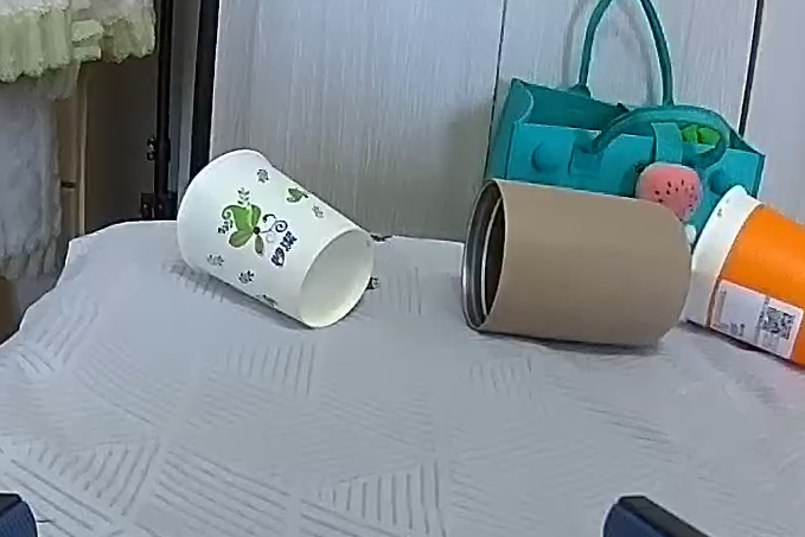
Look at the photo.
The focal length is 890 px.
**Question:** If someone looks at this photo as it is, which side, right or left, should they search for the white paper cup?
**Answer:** Left

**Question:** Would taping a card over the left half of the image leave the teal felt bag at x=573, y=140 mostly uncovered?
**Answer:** Yes

